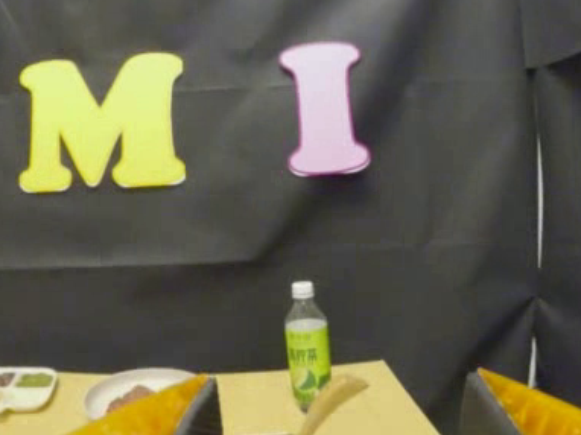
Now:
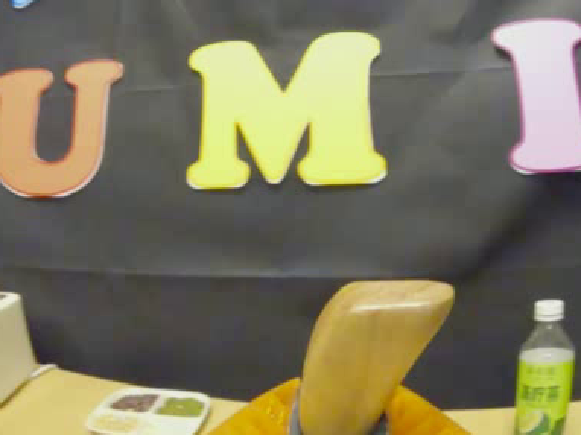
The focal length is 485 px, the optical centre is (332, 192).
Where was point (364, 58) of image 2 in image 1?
[168, 77]
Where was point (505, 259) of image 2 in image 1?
[289, 247]
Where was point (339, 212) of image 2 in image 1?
[148, 210]
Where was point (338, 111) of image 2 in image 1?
[145, 124]
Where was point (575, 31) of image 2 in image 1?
[352, 53]
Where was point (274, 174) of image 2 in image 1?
[92, 178]
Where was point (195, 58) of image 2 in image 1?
[25, 75]
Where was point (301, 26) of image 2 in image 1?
[117, 47]
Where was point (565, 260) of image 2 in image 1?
[339, 247]
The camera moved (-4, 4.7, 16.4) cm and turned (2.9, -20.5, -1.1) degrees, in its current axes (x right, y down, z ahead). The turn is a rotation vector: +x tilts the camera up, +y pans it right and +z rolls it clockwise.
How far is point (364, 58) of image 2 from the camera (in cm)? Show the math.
Match in image 1: (168, 77)
Lens distortion: too large to triangulate
Depth ~ 81.1 cm
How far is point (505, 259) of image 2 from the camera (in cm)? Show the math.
Match in image 1: (289, 247)
Lens distortion: too large to triangulate
Depth ~ 75.5 cm
